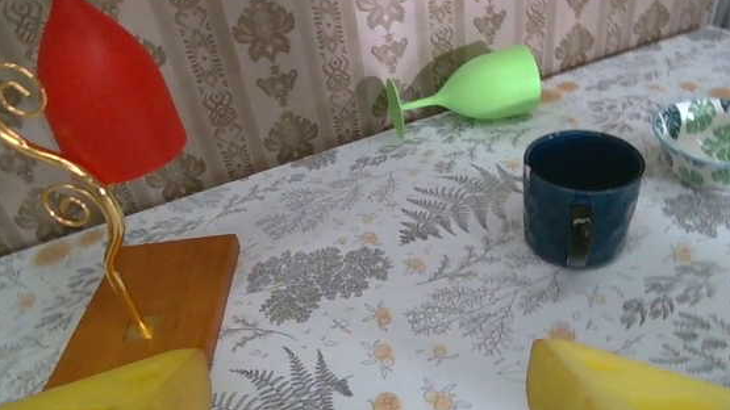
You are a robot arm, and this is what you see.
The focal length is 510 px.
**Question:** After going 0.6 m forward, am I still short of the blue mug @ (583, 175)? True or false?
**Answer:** False.

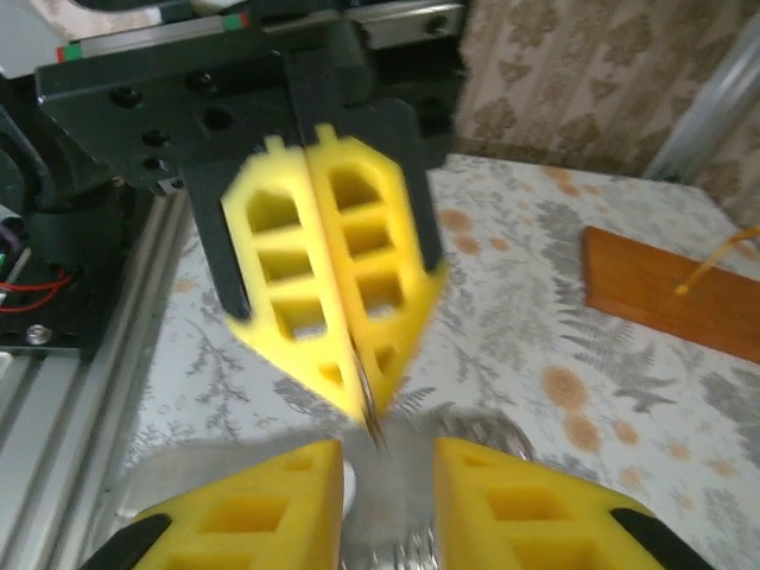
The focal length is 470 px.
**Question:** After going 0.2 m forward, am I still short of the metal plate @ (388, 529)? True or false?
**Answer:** False.

